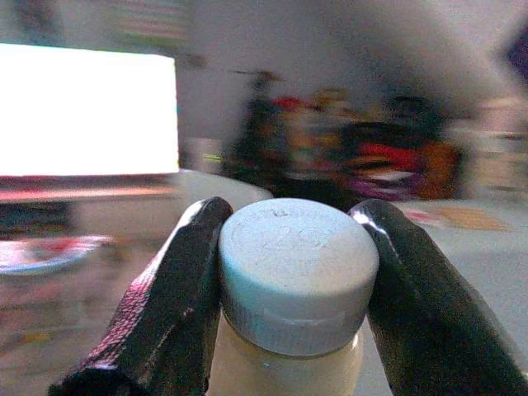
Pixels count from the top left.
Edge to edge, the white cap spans 1.2 inches.
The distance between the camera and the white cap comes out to 2.7 inches.
